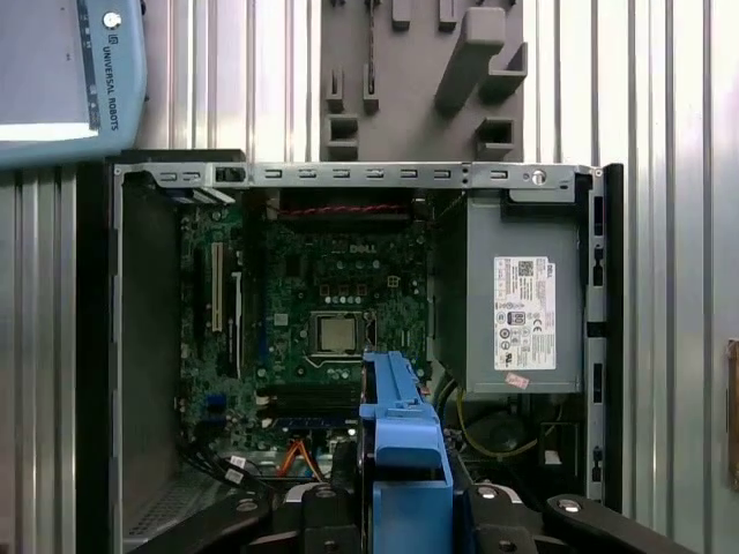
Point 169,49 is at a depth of 0.467 metres.
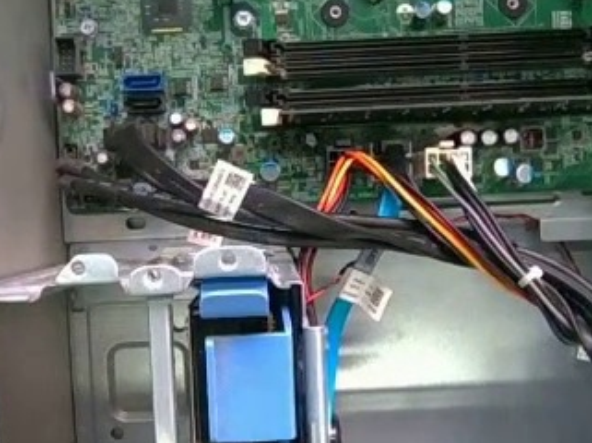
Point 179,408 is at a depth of 0.179 metres.
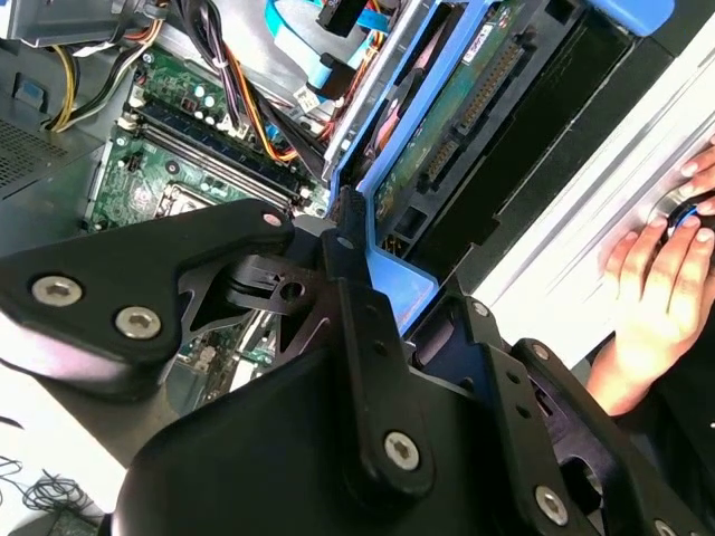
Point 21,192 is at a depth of 0.280 metres.
